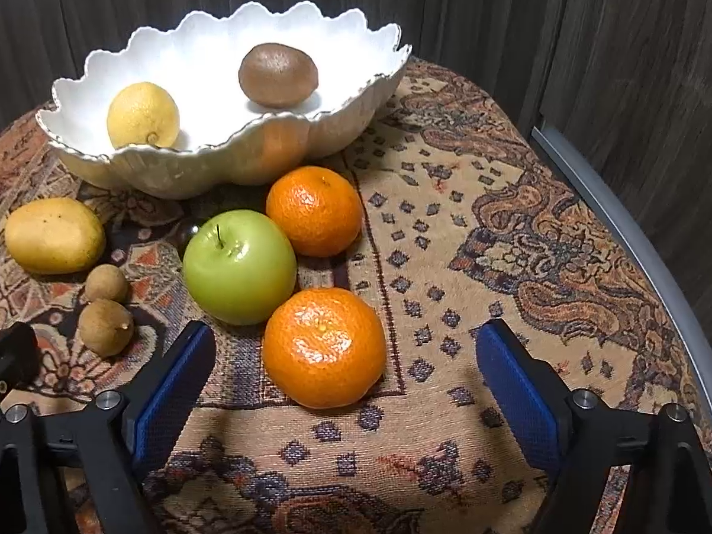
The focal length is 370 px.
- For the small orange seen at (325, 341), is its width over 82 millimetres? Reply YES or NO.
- NO
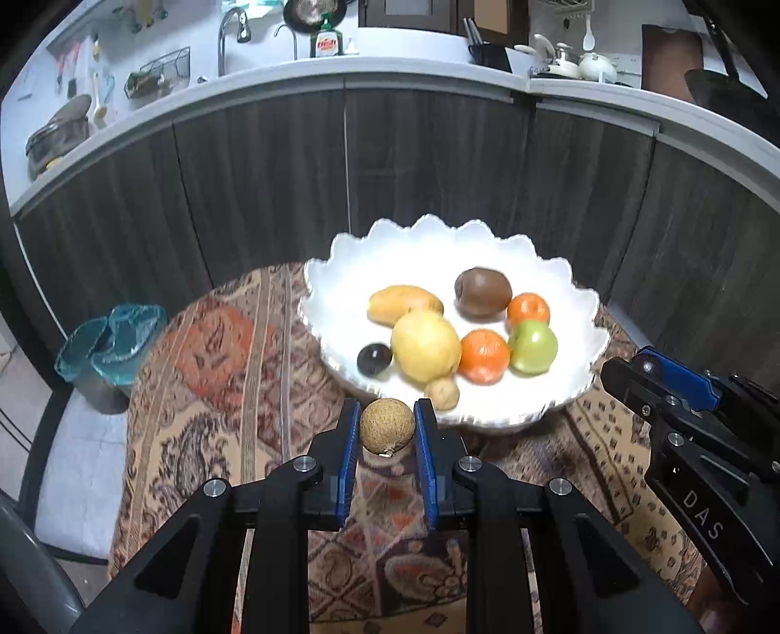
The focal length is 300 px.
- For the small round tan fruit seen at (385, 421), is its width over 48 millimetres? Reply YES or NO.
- NO
